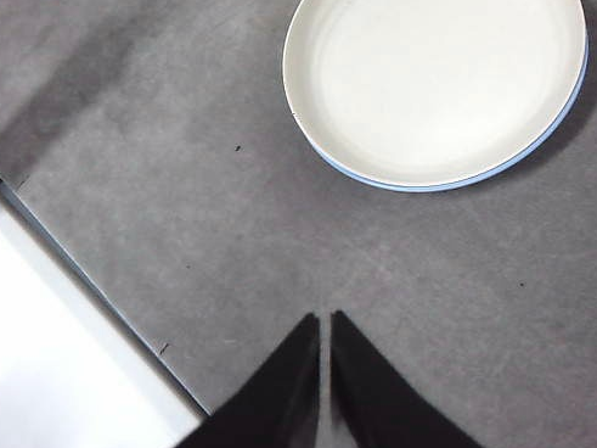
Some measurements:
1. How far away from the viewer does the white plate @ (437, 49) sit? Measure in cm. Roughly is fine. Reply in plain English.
The white plate @ (437, 49) sits about 38 cm away.
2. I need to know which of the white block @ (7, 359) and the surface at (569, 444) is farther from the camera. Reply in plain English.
The white block @ (7, 359), it's more distant.
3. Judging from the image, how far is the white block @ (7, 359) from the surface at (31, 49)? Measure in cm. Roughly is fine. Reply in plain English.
Somewhere around 31 cm.
